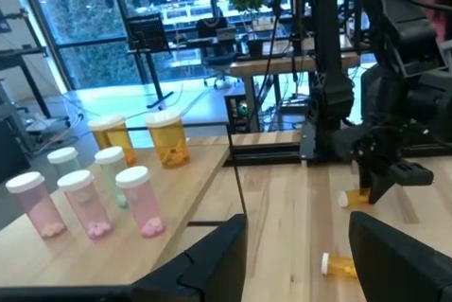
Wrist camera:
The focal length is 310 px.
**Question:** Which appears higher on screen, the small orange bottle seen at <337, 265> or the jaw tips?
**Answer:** the jaw tips

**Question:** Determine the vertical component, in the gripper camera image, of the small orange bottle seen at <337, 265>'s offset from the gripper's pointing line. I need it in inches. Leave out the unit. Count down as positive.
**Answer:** +7.5

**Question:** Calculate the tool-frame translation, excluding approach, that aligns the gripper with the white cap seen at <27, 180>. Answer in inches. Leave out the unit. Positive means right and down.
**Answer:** (-8.9, +1.7)

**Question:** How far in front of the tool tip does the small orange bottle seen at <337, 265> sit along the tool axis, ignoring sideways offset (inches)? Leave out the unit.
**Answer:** 9.2

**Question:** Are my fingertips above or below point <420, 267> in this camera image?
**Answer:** above

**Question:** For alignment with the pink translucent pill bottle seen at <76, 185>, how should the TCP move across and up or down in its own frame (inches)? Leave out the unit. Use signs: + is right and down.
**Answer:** (-6.8, +1.6)

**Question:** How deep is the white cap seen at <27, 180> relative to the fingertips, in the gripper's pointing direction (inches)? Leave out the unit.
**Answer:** 6.0

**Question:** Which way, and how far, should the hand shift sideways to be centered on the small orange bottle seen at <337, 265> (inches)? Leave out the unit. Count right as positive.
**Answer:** +3.0

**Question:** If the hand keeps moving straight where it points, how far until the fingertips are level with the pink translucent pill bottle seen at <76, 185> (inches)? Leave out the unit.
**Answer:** 5.5

